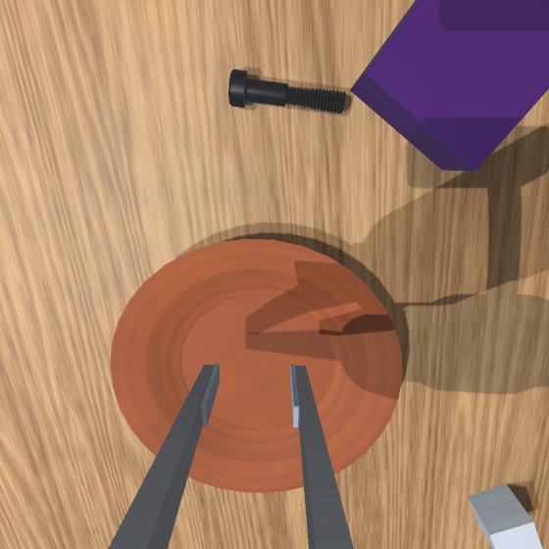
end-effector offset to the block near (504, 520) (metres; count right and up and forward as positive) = [0.156, -0.118, 0.022]
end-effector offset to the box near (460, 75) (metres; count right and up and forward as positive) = [0.082, 0.131, 0.000]
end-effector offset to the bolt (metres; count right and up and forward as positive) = [0.012, 0.129, 0.022]
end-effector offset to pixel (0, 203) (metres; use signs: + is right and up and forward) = [-0.137, 0.079, 0.037]
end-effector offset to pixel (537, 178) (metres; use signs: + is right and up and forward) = [0.145, 0.092, 0.036]
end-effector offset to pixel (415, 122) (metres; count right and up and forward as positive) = [0.068, 0.115, 0.006]
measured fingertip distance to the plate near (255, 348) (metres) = 0.036
